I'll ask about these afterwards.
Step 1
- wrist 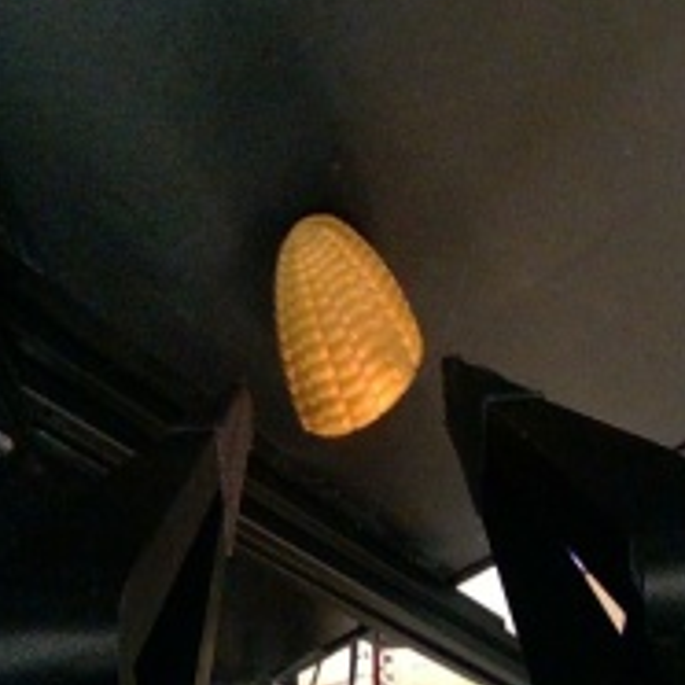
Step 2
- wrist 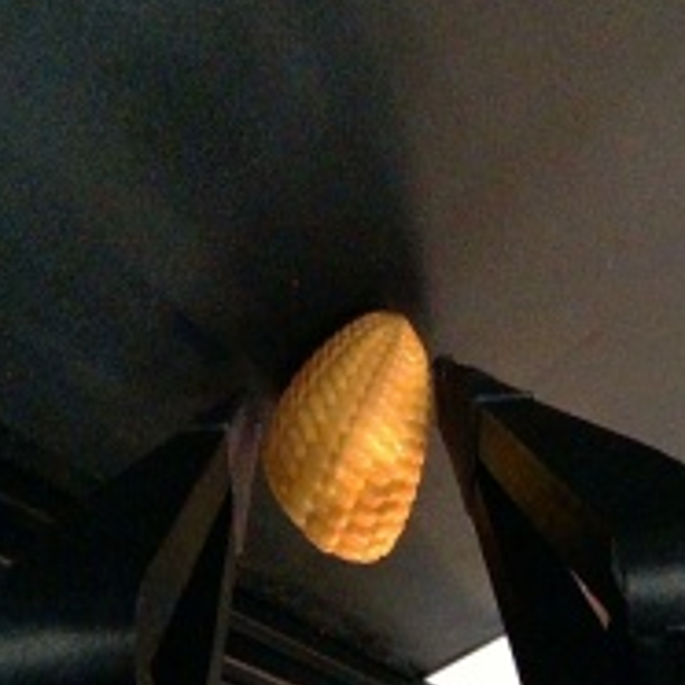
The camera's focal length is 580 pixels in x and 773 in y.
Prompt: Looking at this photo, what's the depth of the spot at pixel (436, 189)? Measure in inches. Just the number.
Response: 4.8

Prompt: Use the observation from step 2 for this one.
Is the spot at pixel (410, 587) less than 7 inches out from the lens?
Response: No.

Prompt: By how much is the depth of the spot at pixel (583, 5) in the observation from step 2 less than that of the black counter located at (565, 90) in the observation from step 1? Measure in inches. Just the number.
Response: 1.6

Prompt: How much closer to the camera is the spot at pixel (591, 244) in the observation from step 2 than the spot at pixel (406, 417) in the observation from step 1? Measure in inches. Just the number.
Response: 3.5

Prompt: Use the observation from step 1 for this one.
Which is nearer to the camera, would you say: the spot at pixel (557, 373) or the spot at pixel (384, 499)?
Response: spot at pixel (557, 373)

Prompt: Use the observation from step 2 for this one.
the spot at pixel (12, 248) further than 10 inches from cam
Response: No.

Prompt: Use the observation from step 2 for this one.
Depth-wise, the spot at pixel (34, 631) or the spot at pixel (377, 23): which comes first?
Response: spot at pixel (34, 631)

